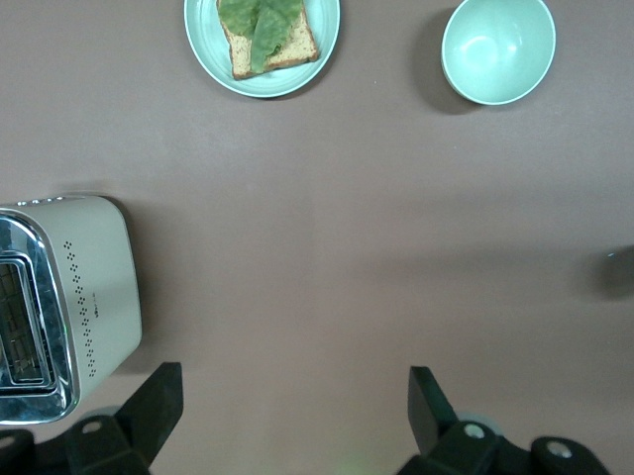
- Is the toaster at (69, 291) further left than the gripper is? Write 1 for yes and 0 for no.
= 1
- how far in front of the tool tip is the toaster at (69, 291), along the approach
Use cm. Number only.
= 25.7
